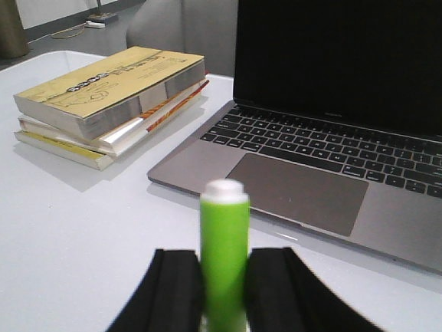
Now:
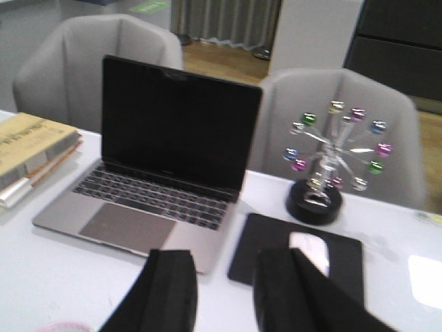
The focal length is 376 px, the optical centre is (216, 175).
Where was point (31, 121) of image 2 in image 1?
[145, 53]
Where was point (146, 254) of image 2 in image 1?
[327, 232]
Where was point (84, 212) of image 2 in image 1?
[218, 164]
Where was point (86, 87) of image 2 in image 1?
[206, 35]
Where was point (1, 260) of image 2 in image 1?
[104, 226]
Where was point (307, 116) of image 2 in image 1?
out of view
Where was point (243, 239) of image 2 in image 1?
out of view
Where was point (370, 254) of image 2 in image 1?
out of view
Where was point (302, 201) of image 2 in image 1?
out of view
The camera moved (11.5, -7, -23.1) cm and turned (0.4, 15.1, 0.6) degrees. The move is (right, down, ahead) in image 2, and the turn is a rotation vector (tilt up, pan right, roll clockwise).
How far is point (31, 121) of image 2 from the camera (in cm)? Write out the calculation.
Same point in image 1: (145, 53)
Lens distortion: small
Corrected for the turn = (145, 53) rotated by (-0.4, -15.1, -0.6) degrees = (33, 46)
Disparity in y = 46 - 121 = -75 px
Pixels from centre = 46 - 175 = -129 px
Depth = (focal length × move down - pixels from centre × move ahead) / disparity = (376 × (-7) - (-129) × (-23.1)) / (-75) = (-2632 - 2979.9) / (-75) = -5611.9 / (-75) = 74.8 cm
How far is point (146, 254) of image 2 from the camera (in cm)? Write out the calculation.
Same point in image 1: (327, 232)
Lens distortion: small
Corrected for the turn = (327, 232) rotated by (-0.4, -15.1, -0.6) degrees = (225, 232)
Disparity in x = 225 - 146 = 79 px
Pixels from centre = 225 - 216 = 9 px
Depth = (focal length × move right - pixels from centre × move ahead) / disparity = (376 × 11.5 - 9 × (-23.1)) / 79 = (4324 - (-207.9)) / 79 = 4531.9 / 79 = 57.4 cm
